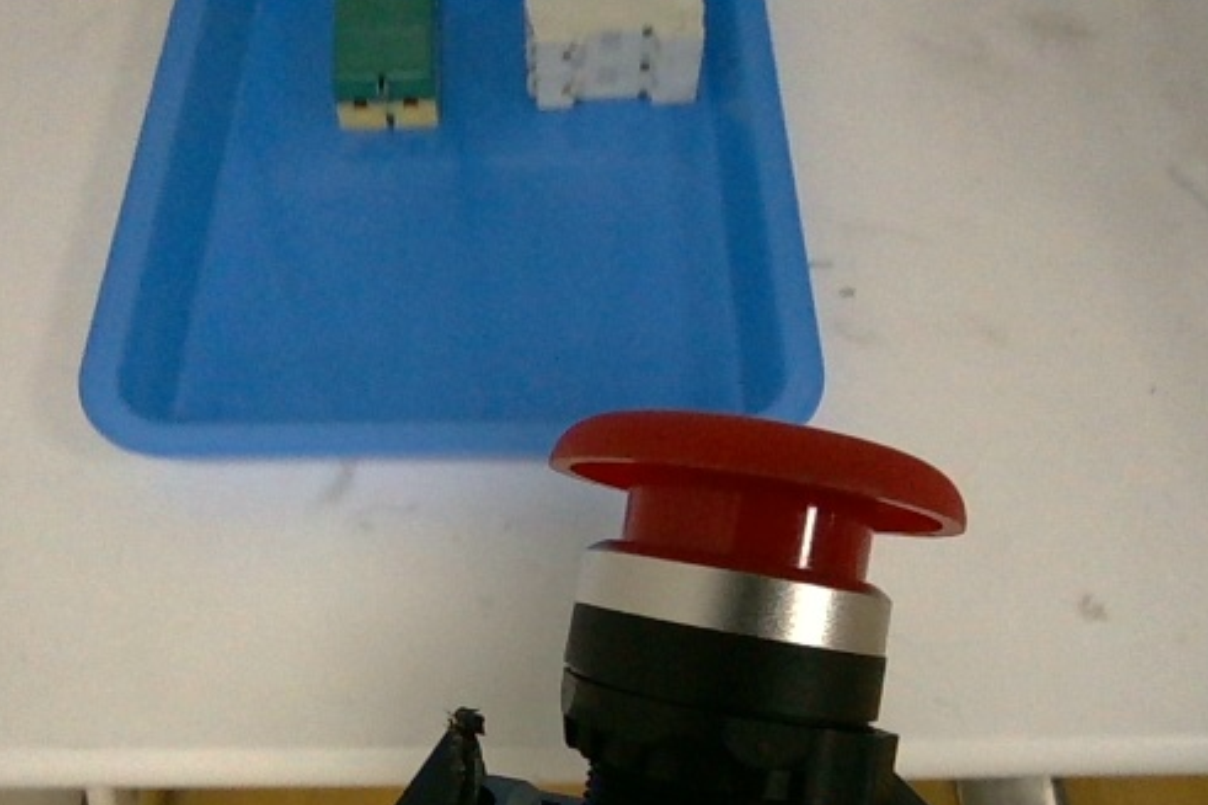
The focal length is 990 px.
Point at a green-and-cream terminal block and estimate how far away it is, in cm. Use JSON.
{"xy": [382, 38], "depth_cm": 40.2}
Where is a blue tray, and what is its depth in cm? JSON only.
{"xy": [490, 296], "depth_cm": 38.2}
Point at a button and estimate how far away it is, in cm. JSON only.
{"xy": [754, 478], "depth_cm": 7.8}
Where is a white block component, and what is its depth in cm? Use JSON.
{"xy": [611, 33], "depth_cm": 39.7}
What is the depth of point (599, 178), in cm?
40.9
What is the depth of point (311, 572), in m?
0.331
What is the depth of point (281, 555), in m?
0.334
